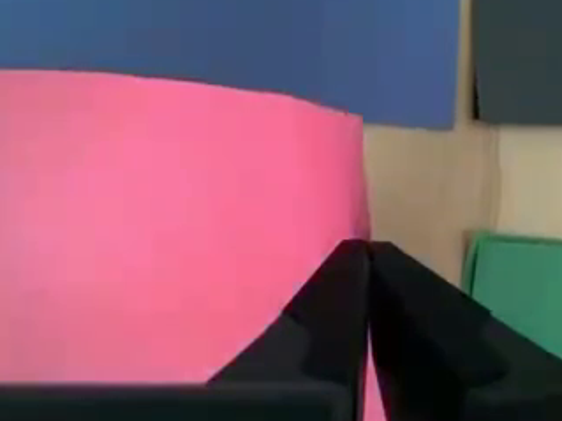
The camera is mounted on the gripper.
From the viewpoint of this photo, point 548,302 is 231mm away.
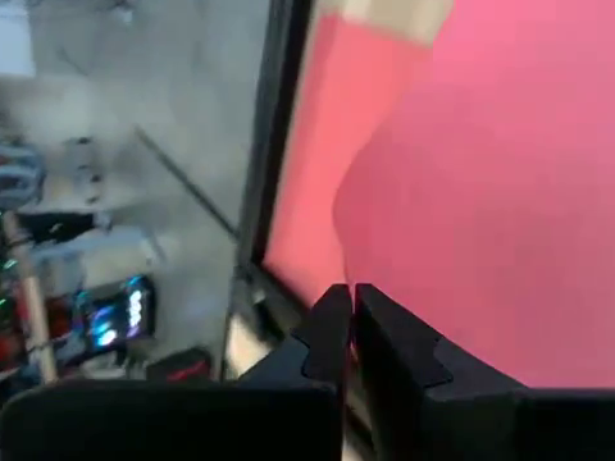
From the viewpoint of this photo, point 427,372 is 63mm away.
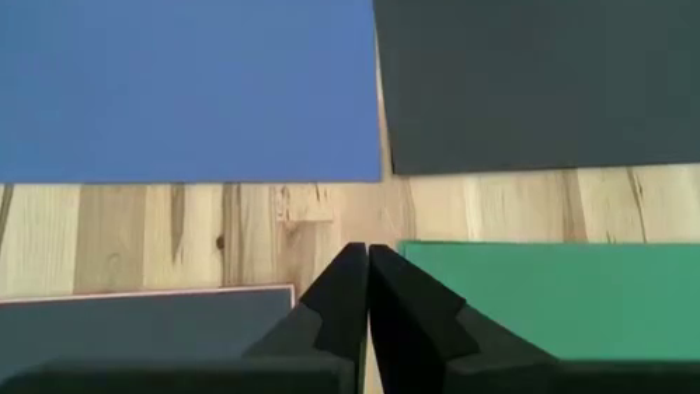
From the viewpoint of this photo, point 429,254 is 311mm away.
